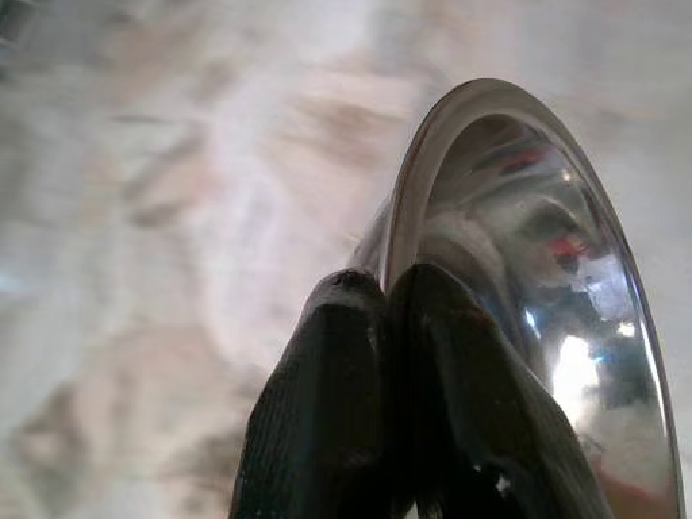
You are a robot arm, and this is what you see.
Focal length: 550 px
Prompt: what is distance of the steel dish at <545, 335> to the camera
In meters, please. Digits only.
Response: 0.203

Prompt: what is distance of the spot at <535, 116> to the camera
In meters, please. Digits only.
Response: 0.164

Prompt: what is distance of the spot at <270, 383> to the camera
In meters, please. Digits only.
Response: 0.067

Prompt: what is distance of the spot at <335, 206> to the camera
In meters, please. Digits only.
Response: 1.002

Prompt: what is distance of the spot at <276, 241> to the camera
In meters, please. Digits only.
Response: 1.067

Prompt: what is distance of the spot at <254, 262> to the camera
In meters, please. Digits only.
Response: 1.084

